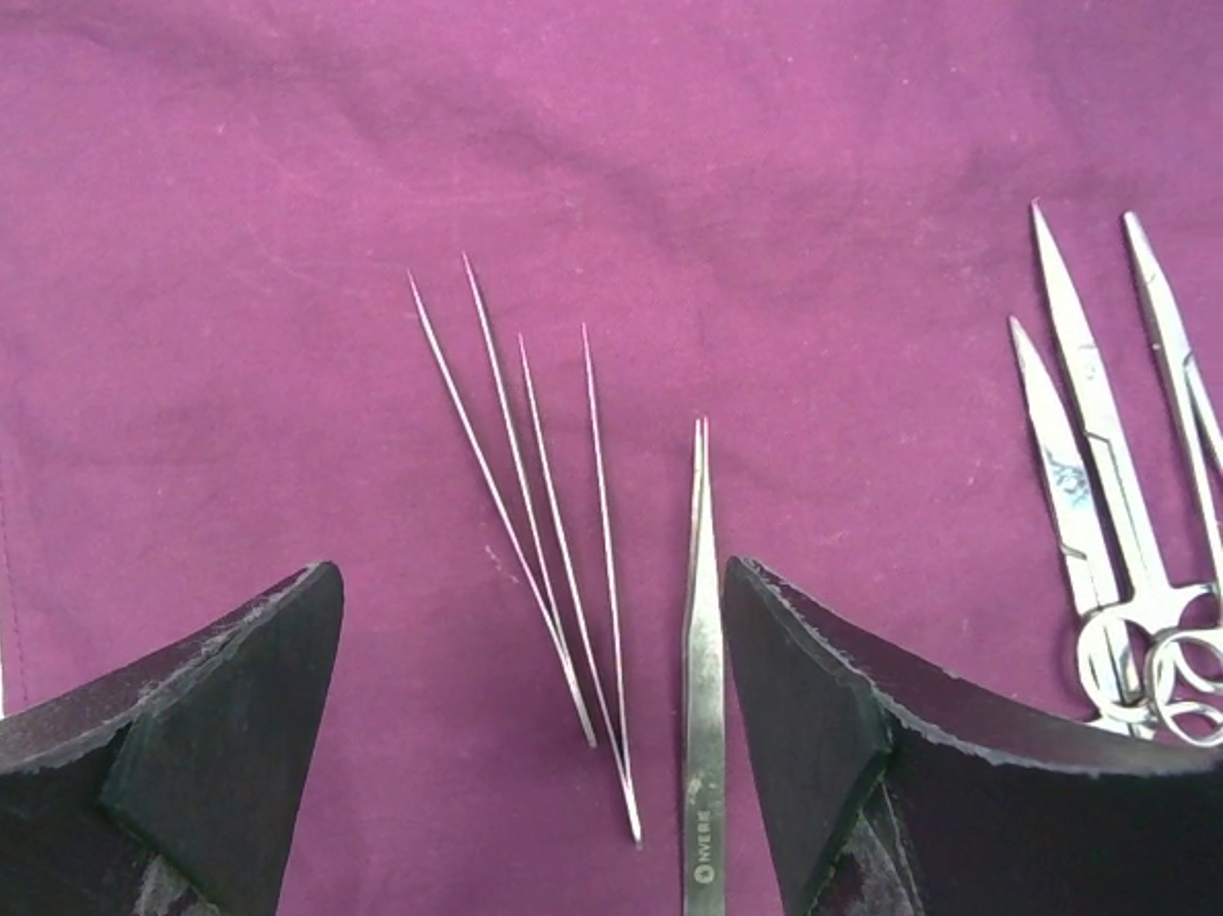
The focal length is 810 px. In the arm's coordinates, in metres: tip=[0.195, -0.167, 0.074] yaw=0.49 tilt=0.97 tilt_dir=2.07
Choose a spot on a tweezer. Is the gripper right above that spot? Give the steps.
Tweezer: at (703, 637)
Spot straight below the gripper: (544, 567)
Error right in the image ≈ 0.040 m
Error up in the image ≈ -0.018 m
Image right, in the arm's axes = (cos(yaw), sin(yaw)) = (cos(0.49), sin(0.49)) = (0.882, 0.471)
Image up, in the arm's axes = (-sin(yaw), cos(yaw)) = (-0.471, 0.882)
Move = error right · image right + error up · image up = 0.040 · (0.882, 0.471) + (-0.018) · (-0.471, 0.882) = (0.044, 0.003) m
Target = tip + move = (0.195, -0.167) + (0.044, 0.003) = (0.239, -0.164) m
Distance to move = √(0.044² + 0.003²) = 0.044 m
Lined up (within 0.02 m)? 0.044 ≥ 0.02, so no
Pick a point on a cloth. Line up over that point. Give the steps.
Cloth: at (754, 159)
Spot straight below the gripper: (544, 567)
Error right in the image ≈ 0.057 m
Error up in the image ≈ 0.110 m
Image right, in the arm's axes = (cos(yaw), sin(yaw)) = (cos(0.49), sin(0.49)) = (0.882, 0.471)
Image up, in the arm's axes = (-sin(yaw), cos(yaw)) = (-0.471, 0.882)
Move = error right · image right + error up · image up = 0.057 · (0.882, 0.471) + 0.110 · (-0.471, 0.882) = (-0.002, 0.124) m
Target = tip + move = (0.195, -0.167) + (-0.002, 0.124) = (0.193, -0.043) m
Distance to move = √((-0.002)² + 0.124²) = 0.124 m
Already lined up (within 0.02 m)? 0.124 ≥ 0.02, so no
